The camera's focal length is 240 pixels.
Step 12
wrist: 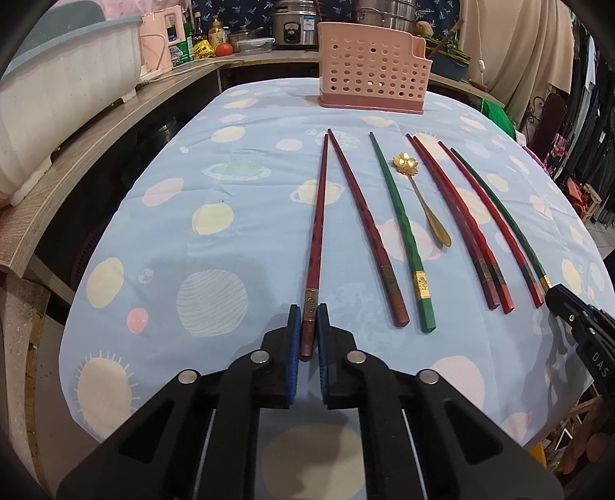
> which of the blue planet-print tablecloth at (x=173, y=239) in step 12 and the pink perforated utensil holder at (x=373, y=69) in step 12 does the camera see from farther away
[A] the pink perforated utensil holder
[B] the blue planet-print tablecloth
[A] the pink perforated utensil holder
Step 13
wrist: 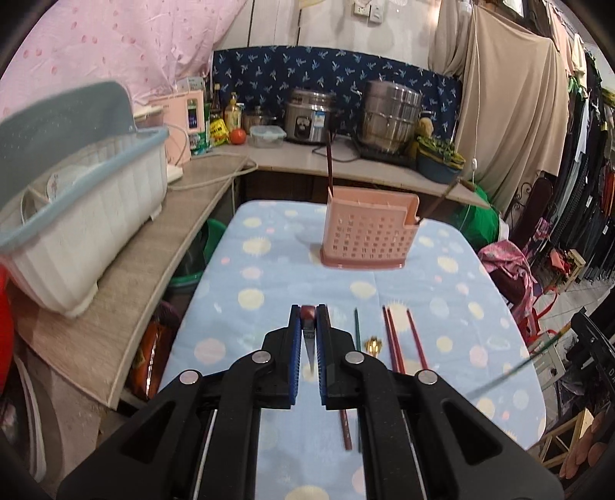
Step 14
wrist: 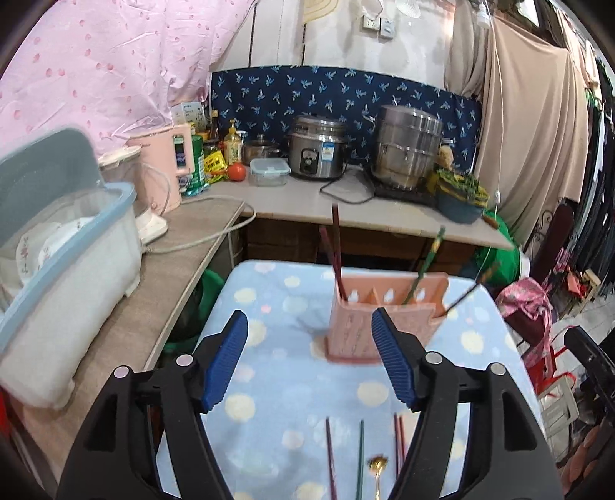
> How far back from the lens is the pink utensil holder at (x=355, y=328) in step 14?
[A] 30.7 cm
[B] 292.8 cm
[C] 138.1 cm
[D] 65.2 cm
[A] 30.7 cm
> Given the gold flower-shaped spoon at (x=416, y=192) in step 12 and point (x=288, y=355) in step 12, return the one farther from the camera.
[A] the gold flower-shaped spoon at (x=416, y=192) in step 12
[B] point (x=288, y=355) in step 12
[A] the gold flower-shaped spoon at (x=416, y=192) in step 12
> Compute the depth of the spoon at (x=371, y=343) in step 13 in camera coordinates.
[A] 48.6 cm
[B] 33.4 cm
[B] 33.4 cm
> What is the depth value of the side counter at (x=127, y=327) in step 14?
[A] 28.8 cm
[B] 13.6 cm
[A] 28.8 cm
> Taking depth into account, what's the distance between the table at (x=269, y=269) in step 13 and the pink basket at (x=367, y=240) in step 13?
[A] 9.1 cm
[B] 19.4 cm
[B] 19.4 cm
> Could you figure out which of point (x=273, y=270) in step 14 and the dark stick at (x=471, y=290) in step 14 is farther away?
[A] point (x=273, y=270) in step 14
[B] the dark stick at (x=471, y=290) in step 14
[A] point (x=273, y=270) in step 14
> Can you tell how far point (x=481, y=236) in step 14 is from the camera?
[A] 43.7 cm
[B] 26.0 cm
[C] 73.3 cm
[C] 73.3 cm
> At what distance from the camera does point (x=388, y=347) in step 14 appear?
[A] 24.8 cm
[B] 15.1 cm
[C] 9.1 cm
[C] 9.1 cm
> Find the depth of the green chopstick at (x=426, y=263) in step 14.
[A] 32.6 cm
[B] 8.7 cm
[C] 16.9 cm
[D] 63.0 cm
[A] 32.6 cm
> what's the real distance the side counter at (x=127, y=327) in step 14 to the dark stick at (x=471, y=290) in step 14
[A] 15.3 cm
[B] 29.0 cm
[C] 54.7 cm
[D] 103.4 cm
[C] 54.7 cm
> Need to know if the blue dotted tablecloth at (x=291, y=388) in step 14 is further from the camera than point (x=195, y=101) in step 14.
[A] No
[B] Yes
[A] No
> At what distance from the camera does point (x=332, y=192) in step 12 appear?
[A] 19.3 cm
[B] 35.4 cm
[A] 19.3 cm
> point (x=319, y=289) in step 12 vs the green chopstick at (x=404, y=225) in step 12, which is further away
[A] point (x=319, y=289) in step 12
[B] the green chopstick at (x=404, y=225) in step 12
[B] the green chopstick at (x=404, y=225) in step 12
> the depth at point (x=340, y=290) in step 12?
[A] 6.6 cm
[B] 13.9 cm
[B] 13.9 cm
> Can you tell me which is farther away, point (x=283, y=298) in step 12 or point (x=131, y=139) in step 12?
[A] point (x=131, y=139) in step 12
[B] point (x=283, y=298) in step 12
[A] point (x=131, y=139) in step 12
